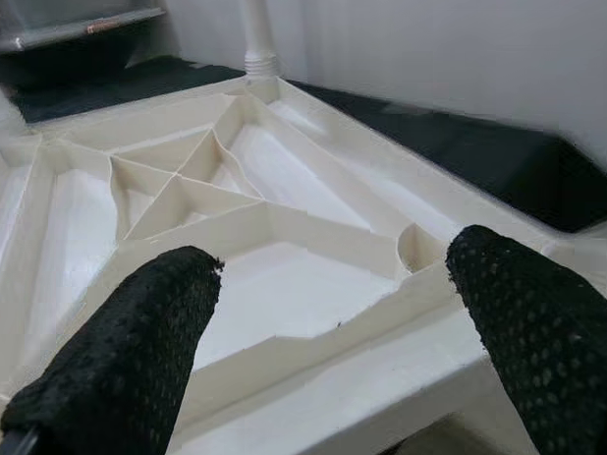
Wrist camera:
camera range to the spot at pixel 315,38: 26.4 in
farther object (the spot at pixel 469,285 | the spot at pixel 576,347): the spot at pixel 469,285
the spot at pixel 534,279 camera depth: 2.8 in
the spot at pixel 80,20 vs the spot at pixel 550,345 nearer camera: the spot at pixel 550,345
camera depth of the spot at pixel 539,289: 2.7 in
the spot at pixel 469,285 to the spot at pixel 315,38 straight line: 26.3 in
